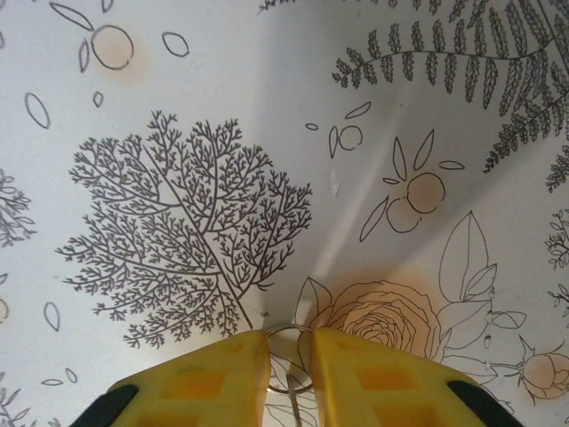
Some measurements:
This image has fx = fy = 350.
From the camera, how far is the spot at <430, 97>, in cm? A rough figure will do. Number only.
8
please estimate depth for the spot at <309, 293>
In cm, please. A rough figure will do. Number only.
9
For the log: distance between the spot at <133, 316> and the spot at <309, 293>, in cm? A rough figure will do. Number only.
5
How far apart, point to point, are the spot at <53, 194> and the spot at <369, 203>, in cm? A rough figure will do. Number only.
8
Has the spot at <133, 316> got more than 7cm of space between it and the camera? True or false?
True.
